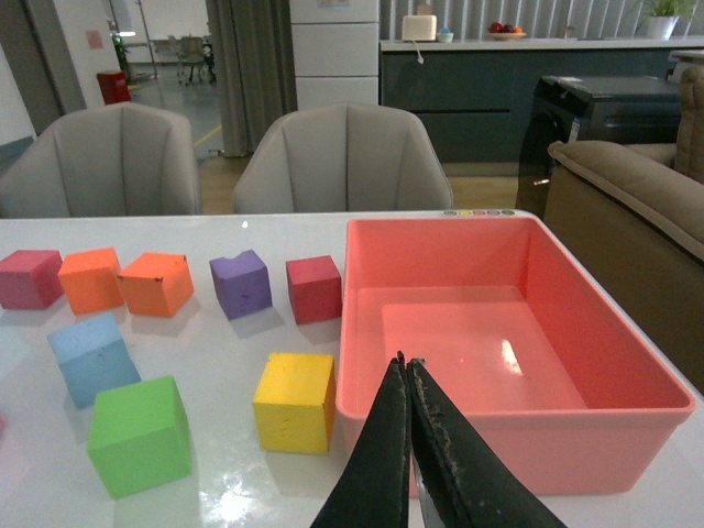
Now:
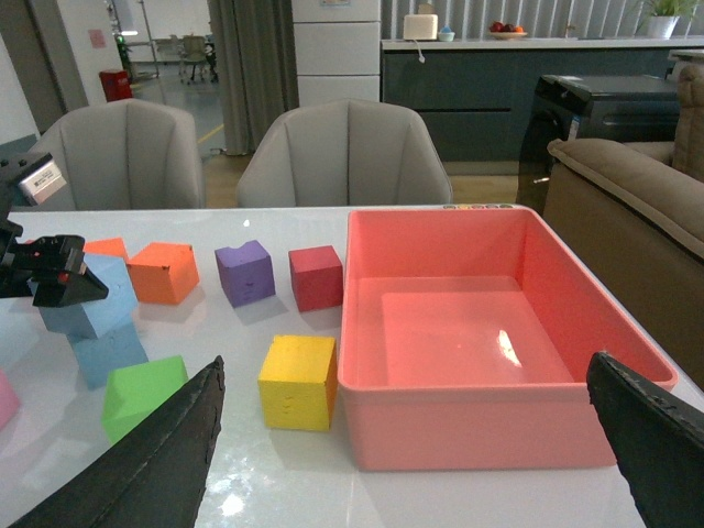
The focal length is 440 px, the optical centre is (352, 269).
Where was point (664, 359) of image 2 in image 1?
[680, 381]
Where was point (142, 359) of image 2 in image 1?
[133, 376]
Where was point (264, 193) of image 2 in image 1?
[261, 198]
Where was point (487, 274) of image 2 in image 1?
[490, 284]
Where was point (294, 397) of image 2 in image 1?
[290, 420]
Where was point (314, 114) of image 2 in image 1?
[312, 118]
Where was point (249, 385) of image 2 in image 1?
[244, 405]
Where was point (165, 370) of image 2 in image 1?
[155, 392]
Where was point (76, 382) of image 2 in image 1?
[64, 400]
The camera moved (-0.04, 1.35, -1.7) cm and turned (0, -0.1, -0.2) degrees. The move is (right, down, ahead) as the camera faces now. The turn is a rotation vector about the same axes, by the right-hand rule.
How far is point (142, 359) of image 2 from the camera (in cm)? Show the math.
Same point in image 1: (133, 376)
Lens distortion: small
Corrected for the turn = (133, 376) rotated by (0, 0.1, 0.2) degrees = (134, 375)
Disparity in y = 375 - 359 = 16 px
Pixels from centre = 375 - 269 = 106 px
Depth = (focal length * move down - pixels from centre * move ahead) / disparity = (440 * 1.35 - 106 * (-1.7)) / 16 = (594 - (-180.2)) / 16 = 774.2 / 16 = 48.4 cm
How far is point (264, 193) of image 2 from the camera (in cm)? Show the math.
Same point in image 1: (261, 198)
Lens distortion: small
Corrected for the turn = (261, 198) rotated by (0, 0.1, 0.2) degrees = (262, 198)
Disparity in y = 198 - 193 = 5 px, too small to triangulate
Estimated depth ≈ 96.6 cm
